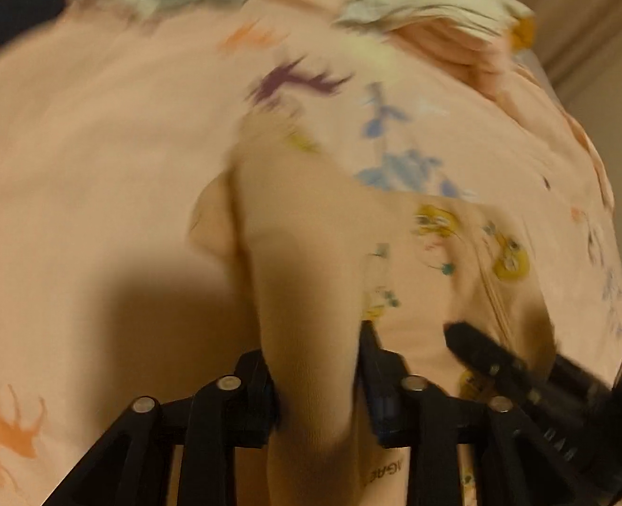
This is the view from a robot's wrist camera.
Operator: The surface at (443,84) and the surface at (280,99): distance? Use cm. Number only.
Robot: 25
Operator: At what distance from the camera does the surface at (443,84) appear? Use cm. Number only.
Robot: 32
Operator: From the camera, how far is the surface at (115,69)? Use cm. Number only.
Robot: 16
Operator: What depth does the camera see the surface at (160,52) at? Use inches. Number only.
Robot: 7
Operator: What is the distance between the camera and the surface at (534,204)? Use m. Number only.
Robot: 0.30
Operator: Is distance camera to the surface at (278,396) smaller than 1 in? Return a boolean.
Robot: False
